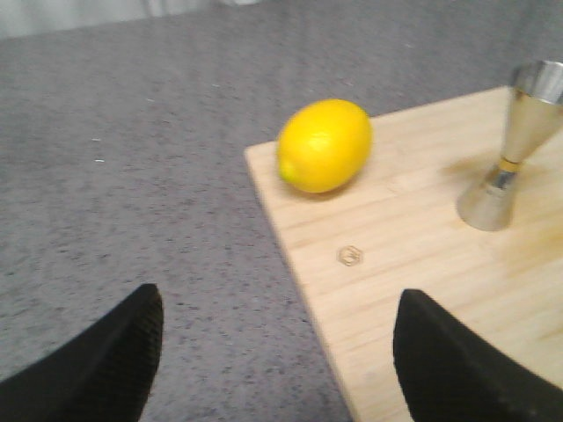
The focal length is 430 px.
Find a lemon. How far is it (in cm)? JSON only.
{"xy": [325, 145], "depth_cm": 30.0}
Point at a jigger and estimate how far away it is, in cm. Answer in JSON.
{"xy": [514, 149], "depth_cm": 27.5}
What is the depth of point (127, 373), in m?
0.089
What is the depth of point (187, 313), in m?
0.291
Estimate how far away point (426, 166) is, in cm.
36.3
